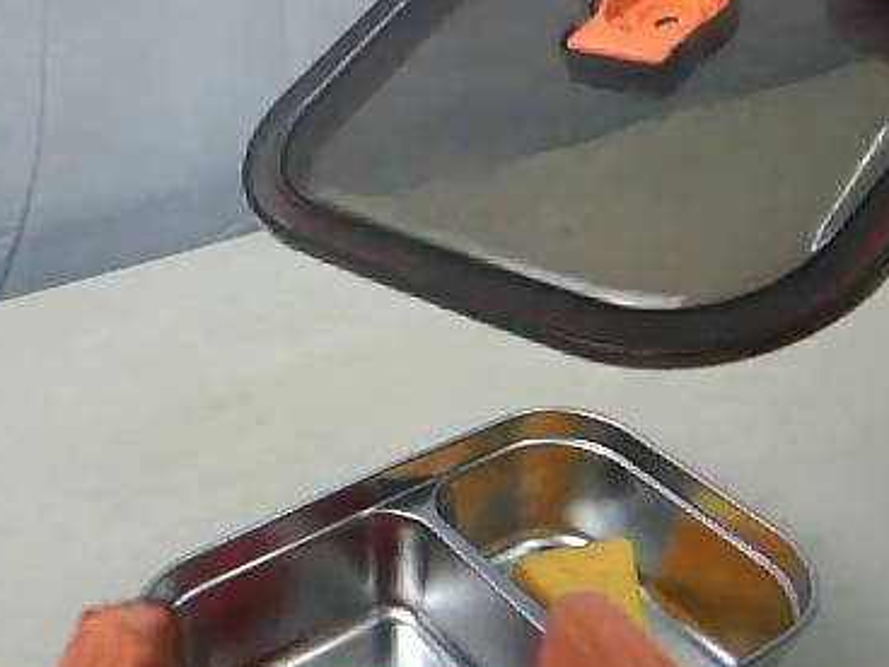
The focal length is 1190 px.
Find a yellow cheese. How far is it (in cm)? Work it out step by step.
Position in the image: (602, 569)
Edge pixels: (536, 597), (638, 579)
Size in the image = √((638 - 536)² + (597 - 579)²) = 104 px
Physical size ≈ 4.1 cm
Distance from the camera = focal length × physical size / size in the image = 1190 × 4.1 / 104 = 46.9 cm
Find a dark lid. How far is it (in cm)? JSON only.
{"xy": [638, 129], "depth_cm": 19.8}
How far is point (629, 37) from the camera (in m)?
0.212
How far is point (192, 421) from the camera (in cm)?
61.7
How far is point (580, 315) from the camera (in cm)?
17.7
